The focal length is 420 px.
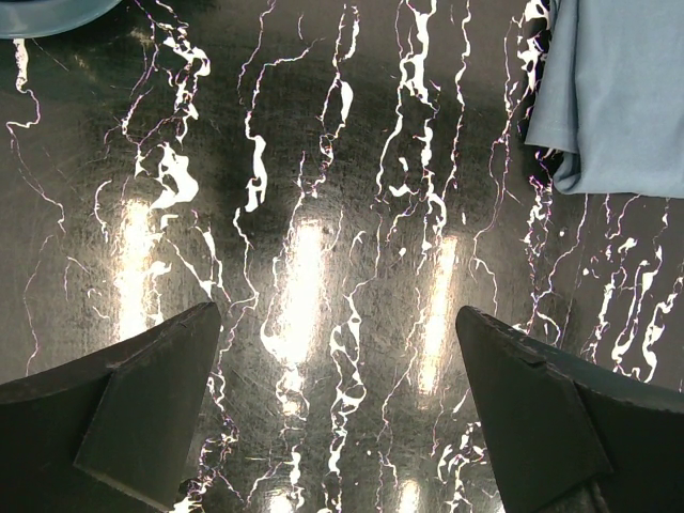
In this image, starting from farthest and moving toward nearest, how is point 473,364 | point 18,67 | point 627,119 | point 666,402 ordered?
point 627,119
point 18,67
point 473,364
point 666,402

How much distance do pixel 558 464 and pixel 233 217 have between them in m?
0.25

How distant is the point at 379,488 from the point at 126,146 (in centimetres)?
34.1

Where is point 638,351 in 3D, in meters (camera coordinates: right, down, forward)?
(0.305, 0.094, 0.426)

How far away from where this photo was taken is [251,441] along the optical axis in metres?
0.33

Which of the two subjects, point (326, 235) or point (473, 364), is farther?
point (326, 235)

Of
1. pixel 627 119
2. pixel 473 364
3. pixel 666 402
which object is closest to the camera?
pixel 666 402

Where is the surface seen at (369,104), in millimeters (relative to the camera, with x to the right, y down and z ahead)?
(19, -114, 304)

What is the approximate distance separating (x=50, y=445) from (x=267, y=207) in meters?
0.24

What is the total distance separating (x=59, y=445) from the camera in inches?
2.63

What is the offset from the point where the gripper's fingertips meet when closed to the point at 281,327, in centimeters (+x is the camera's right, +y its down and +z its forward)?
(-4.5, 3.2, 16.7)

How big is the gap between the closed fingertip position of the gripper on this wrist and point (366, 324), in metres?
0.19

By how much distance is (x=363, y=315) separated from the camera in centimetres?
33.3

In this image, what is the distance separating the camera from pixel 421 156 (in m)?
0.32

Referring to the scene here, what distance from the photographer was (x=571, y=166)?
33.1cm

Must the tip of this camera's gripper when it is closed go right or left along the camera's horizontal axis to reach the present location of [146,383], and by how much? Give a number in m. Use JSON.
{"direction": "left", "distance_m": 0.044}

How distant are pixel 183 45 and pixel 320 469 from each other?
0.34 metres

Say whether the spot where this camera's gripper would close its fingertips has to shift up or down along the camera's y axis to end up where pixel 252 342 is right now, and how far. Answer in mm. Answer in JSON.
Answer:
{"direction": "down", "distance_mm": 42}

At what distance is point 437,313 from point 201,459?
0.720ft

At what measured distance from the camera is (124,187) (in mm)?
270

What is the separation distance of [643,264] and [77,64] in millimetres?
500

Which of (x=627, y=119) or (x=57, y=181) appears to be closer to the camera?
(x=57, y=181)

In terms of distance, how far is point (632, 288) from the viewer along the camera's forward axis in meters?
0.41

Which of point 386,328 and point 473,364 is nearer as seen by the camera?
point 473,364

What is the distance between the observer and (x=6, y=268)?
0.851 ft

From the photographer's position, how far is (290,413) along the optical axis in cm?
33.1

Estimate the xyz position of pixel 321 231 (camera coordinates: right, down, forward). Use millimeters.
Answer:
(-17, -22, 311)
